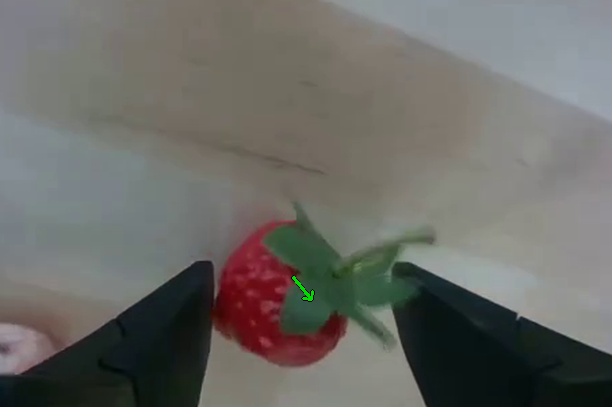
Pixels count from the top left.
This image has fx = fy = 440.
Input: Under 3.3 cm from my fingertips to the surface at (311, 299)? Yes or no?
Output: Yes.
